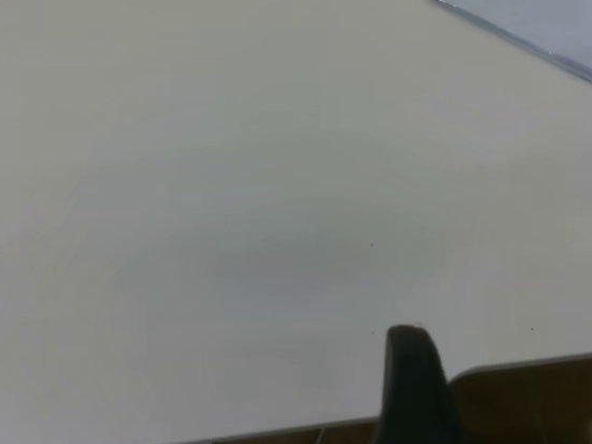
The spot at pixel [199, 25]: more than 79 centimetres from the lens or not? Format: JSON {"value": false}
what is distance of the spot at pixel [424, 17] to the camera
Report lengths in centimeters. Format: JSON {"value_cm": 56.4}
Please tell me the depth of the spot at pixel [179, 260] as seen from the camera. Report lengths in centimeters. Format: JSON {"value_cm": 47.8}
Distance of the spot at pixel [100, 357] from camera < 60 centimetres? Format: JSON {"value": true}
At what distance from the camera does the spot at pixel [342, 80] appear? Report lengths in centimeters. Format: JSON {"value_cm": 54.0}
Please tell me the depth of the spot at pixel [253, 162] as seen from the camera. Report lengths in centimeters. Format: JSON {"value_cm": 51.1}
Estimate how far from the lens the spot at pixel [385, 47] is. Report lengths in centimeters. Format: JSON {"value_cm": 55.3}
